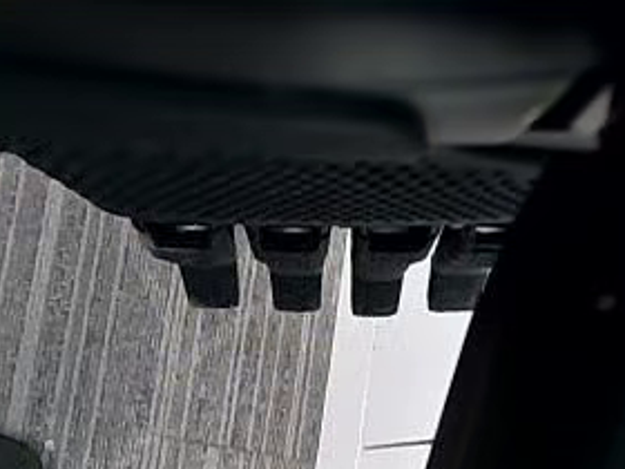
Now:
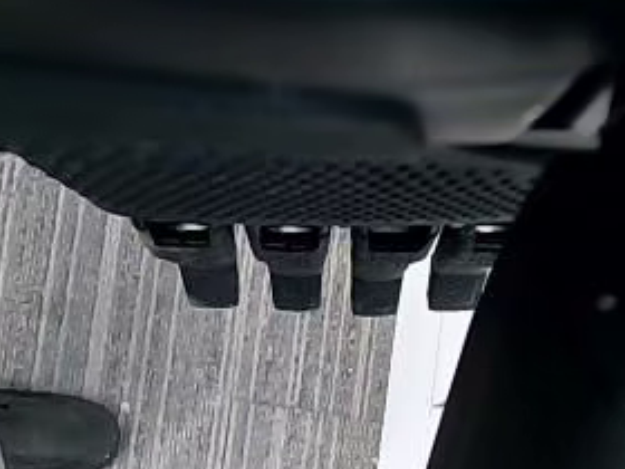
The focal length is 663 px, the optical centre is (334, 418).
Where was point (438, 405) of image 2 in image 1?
[371, 444]
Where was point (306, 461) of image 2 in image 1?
out of view
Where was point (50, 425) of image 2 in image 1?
out of view
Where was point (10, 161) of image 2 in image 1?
out of view
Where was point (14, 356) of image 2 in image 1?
out of view
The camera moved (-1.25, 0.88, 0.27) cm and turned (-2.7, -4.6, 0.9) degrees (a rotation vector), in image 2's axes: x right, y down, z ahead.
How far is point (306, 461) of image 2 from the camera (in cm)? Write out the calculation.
Match in image 1: out of view, so can't triangulate
Depth by eye ≈ 61.3 cm
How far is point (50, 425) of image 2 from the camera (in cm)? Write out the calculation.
Match in image 1: out of view, so can't triangulate
Depth by eye ≈ 51.7 cm
